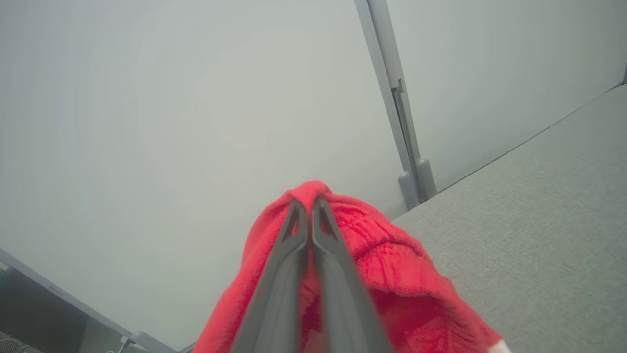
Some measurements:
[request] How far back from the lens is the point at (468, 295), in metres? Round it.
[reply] The point at (468, 295) sits about 0.29 metres away.
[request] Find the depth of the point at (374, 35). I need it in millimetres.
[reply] I'd estimate 563 millimetres.
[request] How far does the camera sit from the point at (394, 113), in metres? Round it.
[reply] About 0.66 metres from the camera.
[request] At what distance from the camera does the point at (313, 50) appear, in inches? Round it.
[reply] I'd estimate 21 inches.
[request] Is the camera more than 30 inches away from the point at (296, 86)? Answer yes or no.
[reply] no
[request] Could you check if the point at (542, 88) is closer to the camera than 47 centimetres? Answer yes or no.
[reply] no
